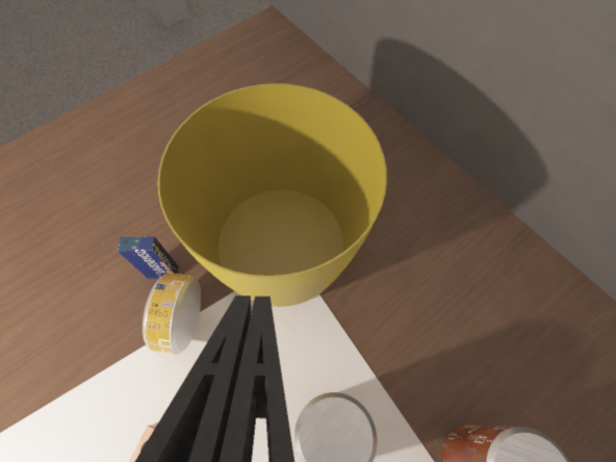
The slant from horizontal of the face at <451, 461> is 90°.
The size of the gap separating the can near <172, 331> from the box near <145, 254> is 12 mm.
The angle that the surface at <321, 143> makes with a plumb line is 6°.
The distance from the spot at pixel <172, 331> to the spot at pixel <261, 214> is 198 mm.
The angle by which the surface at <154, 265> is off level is 90°.
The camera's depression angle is 65°.
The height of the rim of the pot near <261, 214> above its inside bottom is 174 mm.
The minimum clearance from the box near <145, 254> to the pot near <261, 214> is 37 mm.
